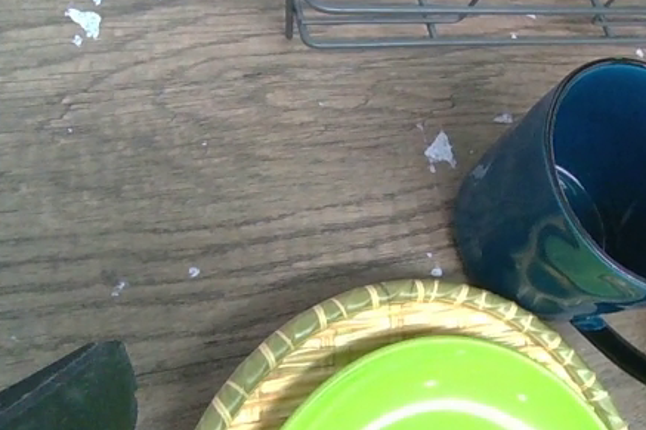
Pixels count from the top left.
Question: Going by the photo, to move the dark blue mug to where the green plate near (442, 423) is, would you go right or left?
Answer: Left.

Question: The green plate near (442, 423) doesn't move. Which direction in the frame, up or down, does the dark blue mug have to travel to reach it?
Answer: Down.

